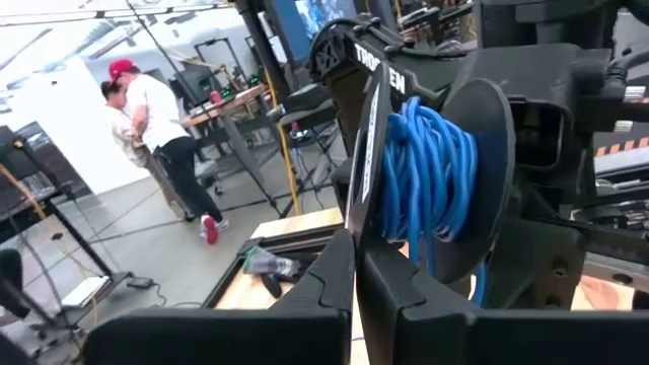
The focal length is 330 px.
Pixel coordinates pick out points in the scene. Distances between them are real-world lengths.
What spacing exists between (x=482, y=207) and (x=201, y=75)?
3.88m

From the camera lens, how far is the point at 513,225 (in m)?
0.14

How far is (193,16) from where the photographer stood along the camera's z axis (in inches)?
179.87

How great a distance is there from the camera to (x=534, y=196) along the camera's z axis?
14.8 cm

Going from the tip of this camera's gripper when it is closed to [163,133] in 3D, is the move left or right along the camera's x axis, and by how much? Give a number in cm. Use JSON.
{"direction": "left", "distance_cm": 123.0}

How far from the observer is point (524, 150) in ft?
0.48

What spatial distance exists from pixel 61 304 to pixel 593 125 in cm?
325.4

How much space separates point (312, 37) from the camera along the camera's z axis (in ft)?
3.24

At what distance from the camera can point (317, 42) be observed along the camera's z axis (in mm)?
481

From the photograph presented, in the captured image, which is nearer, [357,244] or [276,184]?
[357,244]

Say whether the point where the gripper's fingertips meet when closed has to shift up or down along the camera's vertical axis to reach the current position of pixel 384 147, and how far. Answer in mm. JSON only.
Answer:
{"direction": "up", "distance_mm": 31}

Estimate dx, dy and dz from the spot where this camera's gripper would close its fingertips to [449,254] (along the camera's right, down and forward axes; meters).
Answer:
(0.034, 0.006, 0.007)

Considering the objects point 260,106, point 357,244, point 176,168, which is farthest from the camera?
point 260,106

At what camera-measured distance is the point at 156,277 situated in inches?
103.19

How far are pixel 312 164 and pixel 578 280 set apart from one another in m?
3.19

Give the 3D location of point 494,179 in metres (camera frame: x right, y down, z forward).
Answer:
(0.051, -0.002, 0.099)

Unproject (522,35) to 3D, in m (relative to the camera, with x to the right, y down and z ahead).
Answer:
(0.104, -0.079, 0.172)

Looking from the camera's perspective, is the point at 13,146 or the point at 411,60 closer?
the point at 411,60

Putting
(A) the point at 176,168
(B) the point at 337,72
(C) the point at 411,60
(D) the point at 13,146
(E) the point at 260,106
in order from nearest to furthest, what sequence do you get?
(C) the point at 411,60 < (B) the point at 337,72 < (D) the point at 13,146 < (A) the point at 176,168 < (E) the point at 260,106

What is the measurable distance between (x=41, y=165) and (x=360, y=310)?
2.79 meters

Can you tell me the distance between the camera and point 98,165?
4.90m

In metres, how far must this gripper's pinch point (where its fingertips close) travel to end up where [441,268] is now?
0.04

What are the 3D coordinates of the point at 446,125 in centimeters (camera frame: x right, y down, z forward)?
(4.1, -2.1, 11.3)

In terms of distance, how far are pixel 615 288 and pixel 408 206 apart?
482 millimetres

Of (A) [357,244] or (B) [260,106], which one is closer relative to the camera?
(A) [357,244]

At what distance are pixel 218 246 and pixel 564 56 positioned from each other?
2.78 metres

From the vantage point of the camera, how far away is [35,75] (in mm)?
4386
